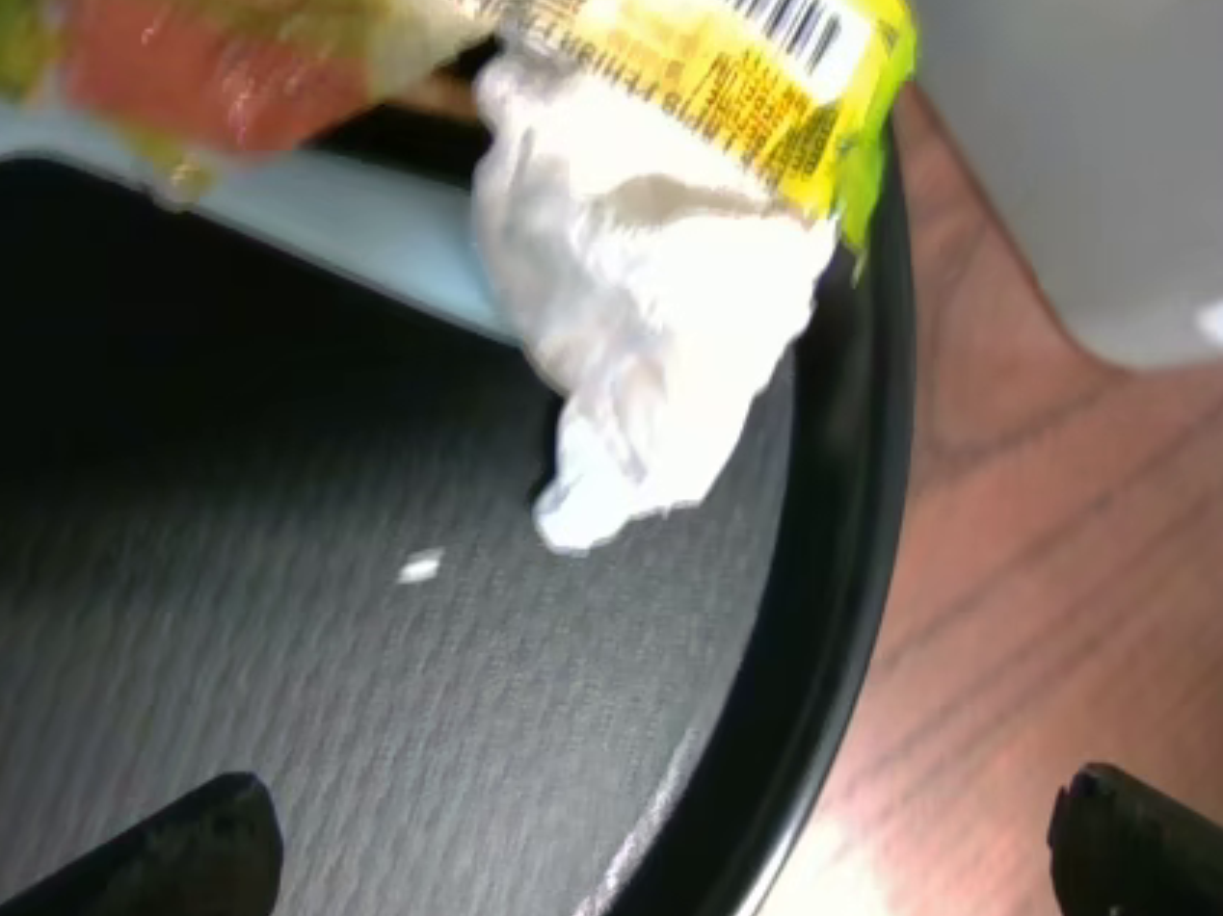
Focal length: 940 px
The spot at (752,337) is 3.1 cm above the table.
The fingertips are 8.3 cm off the table.
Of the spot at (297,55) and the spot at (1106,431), the spot at (297,55) is higher.
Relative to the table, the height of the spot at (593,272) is 2.7 cm.
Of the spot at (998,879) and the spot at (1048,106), the spot at (998,879) is lower.
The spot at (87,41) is 3.0 cm above the table.
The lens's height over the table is 17.1 cm.
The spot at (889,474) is 1.9 cm above the table.
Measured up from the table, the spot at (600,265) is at 2.8 cm.
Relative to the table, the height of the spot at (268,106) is 3.1 cm.
